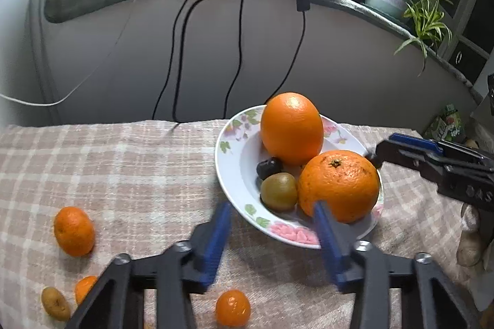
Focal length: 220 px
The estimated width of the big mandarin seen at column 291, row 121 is 6cm.
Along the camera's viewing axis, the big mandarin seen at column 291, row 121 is 19cm out.
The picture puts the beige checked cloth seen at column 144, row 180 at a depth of 17cm.
